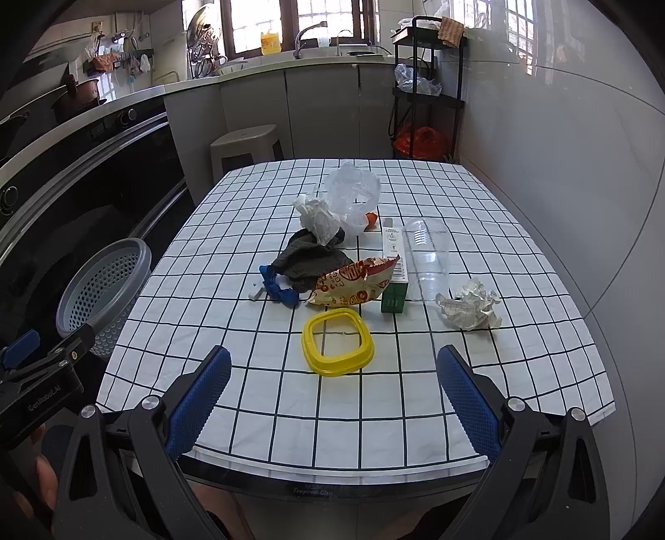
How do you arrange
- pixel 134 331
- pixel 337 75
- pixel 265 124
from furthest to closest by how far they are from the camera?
pixel 265 124
pixel 337 75
pixel 134 331

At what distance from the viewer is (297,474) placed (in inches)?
6.71

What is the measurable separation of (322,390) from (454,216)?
14.92 inches

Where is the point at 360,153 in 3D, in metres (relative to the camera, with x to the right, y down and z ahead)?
(0.140, -0.683, 1.214)

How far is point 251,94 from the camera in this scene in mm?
982

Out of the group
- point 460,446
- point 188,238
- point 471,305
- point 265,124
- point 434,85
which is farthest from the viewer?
point 265,124

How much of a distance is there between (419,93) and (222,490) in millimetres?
1115

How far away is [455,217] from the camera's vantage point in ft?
1.385

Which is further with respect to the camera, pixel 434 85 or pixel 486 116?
pixel 434 85

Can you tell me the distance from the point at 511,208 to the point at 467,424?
2.331 ft

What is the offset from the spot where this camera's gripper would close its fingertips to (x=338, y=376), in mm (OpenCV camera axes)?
(4, 53, 107)

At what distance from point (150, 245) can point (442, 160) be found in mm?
1124

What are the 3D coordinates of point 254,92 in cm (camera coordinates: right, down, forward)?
(-40.0, -96.0, 97.5)

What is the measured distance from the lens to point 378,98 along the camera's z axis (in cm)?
99.3

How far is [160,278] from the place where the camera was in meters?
0.354

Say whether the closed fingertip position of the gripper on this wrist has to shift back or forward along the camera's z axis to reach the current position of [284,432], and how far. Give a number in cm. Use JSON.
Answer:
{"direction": "forward", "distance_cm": 6.9}

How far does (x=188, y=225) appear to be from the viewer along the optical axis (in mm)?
459

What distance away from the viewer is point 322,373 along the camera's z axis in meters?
0.235

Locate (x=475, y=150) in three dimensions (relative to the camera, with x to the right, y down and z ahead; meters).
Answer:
(0.493, -0.464, 0.703)

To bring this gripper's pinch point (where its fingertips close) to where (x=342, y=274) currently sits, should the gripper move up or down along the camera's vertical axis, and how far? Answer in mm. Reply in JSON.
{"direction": "up", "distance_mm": 46}

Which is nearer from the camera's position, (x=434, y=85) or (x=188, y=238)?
(x=188, y=238)

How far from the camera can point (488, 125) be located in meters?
0.584

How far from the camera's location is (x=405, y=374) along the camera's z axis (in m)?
0.232

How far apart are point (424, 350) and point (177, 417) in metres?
0.239

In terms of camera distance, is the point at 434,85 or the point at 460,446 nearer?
the point at 460,446

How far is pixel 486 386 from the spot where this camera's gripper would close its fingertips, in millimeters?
77

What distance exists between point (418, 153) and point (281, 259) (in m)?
0.832
